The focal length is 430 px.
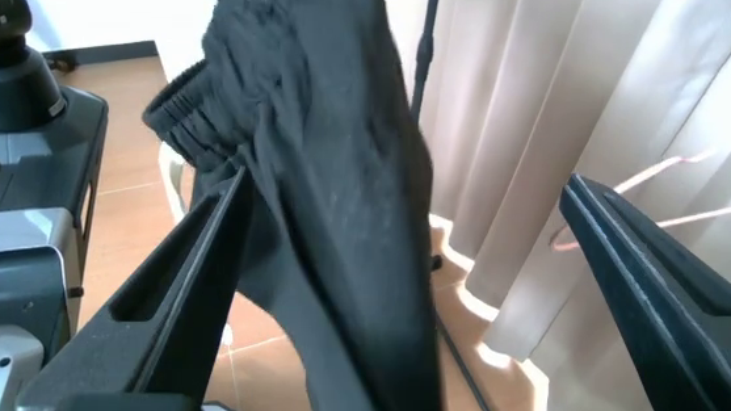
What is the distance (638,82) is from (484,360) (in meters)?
0.952

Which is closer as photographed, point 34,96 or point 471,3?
point 34,96

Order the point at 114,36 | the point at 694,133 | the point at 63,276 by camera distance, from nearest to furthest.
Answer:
the point at 63,276 < the point at 694,133 < the point at 114,36

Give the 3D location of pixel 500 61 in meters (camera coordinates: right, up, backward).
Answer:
(0.347, 0.368, -1.058)

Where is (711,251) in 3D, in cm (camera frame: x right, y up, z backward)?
(54.8, -7.2, -63.3)

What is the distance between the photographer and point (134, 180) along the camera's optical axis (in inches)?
67.45

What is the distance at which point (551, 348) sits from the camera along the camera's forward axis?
116.2 cm

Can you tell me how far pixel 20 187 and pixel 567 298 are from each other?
1.087 metres

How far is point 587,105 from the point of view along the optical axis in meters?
0.833

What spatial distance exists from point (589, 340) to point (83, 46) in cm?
282.9

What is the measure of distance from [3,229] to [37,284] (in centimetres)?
6.5

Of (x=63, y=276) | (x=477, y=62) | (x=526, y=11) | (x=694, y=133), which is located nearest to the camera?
(x=63, y=276)

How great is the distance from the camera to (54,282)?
39.3 cm

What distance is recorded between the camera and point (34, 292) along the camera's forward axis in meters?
0.388

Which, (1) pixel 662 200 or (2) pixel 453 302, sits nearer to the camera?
(1) pixel 662 200

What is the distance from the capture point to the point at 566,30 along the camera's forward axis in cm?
83.5

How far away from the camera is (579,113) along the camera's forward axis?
2.809ft

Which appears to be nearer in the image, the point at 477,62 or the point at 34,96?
the point at 34,96

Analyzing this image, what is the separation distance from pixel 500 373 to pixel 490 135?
730 mm

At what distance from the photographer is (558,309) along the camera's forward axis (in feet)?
3.516

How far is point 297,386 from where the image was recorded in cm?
120.7

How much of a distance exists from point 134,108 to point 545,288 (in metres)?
1.985

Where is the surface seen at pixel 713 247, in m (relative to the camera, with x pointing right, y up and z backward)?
(0.546, -0.066, -0.629)
